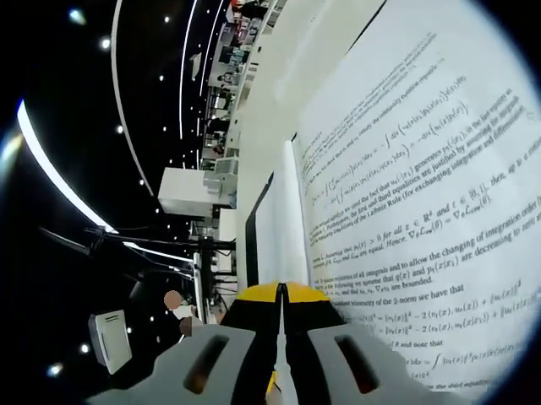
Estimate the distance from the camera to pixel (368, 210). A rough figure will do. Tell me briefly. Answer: 7 cm or so.
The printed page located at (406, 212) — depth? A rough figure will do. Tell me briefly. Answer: Roughly 5 cm.
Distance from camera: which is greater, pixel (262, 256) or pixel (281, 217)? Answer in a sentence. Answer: Pixel (262, 256) is further.
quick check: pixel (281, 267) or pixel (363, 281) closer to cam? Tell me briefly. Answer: Closer: pixel (363, 281)
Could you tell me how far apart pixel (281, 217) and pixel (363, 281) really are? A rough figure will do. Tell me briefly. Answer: Estimated: 13 cm.
